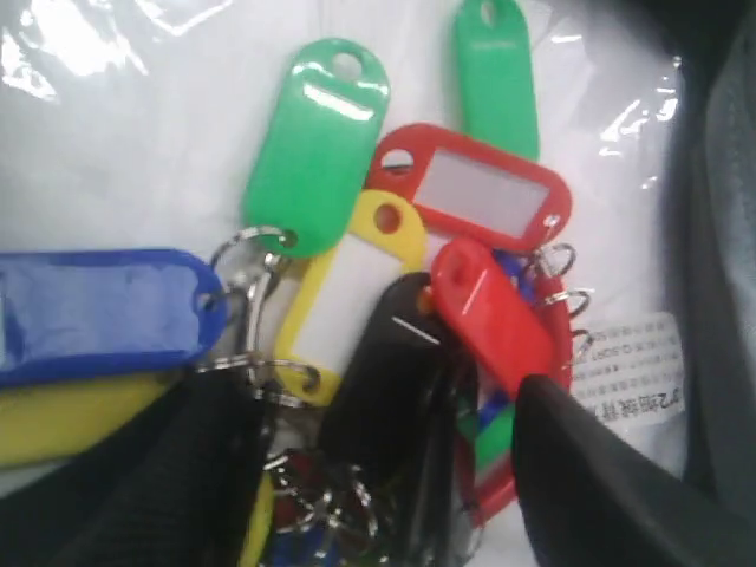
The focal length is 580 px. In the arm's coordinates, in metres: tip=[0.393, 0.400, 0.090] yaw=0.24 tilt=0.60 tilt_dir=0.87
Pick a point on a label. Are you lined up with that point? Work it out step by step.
Label: pixel (629, 380)
Going straight down, the gripper lands at: (374, 412)
Gap right in the picture ≈ 0.070 m
Gap up in the picture ≈ 0.003 m
Picture right, in the arm's axes = (cos(yaw), sin(yaw)) = (cos(0.24), sin(0.24)) = (0.971, 0.238)
Picture up, in the arm's axes = (-sin(yaw), cos(yaw)) = (-0.238, 0.971)
Move = gap right × picture right + gap up × picture up = 0.070 × (0.971, 0.238) + 0.003 × (-0.238, 0.971) = (0.067, 0.020) m
New position = tip + move = (0.393, 0.400) + (0.067, 0.020) = (0.460, 0.420) m
Length of the move = √(0.067² + 0.020²) = 0.070 m
Lined up (within 0.02 m)? 0.070 ≥ 0.02, so no
